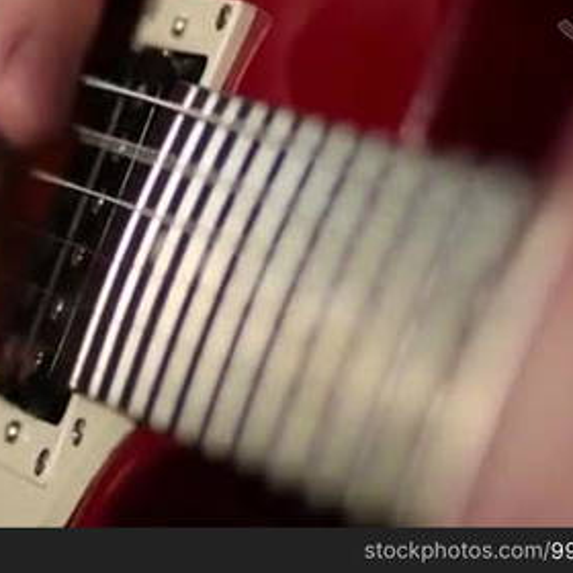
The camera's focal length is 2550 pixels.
Measure longest side of the fret wire seen at (x=328, y=295). (in cm)
Answer:
~6 cm.
How far off is the fretboard from whoever took this picture, in cm?
Answer:
~43 cm.
What's the fretboard's width, in cm?
Answer:
~6 cm.
